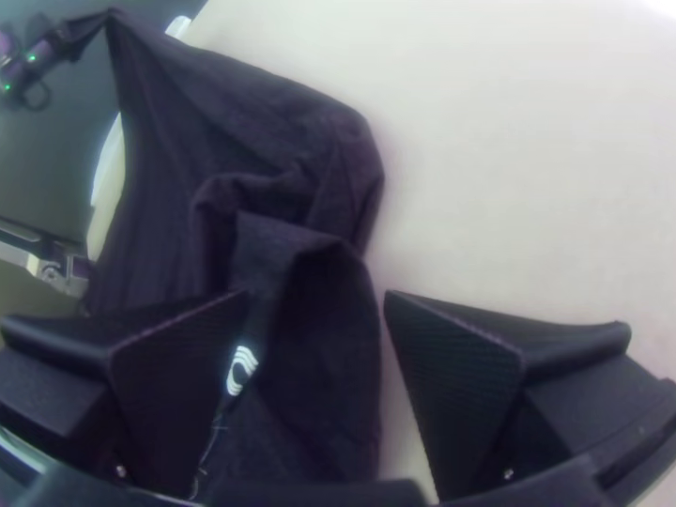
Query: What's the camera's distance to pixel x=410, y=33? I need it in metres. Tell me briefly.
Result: From the viewpoint of this photo, pixel x=410, y=33 is 0.157m away.
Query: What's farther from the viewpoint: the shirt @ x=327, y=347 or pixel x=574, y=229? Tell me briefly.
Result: Of the shirt @ x=327, y=347 and pixel x=574, y=229, the more distant from the viewpoint is the shirt @ x=327, y=347.
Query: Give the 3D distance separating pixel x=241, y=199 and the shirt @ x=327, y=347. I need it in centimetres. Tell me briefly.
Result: A string stretched from pixel x=241, y=199 to the shirt @ x=327, y=347 would measure 7.9cm.
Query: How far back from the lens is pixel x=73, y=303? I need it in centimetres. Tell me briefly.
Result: Relative to the camera, pixel x=73, y=303 sits at a depth of 49.1cm.
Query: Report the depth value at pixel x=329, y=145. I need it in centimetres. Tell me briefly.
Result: The estimated depth of pixel x=329, y=145 from the camera is 13.6cm.
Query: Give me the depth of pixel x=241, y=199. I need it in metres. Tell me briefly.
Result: From the lens, pixel x=241, y=199 is about 0.147m away.
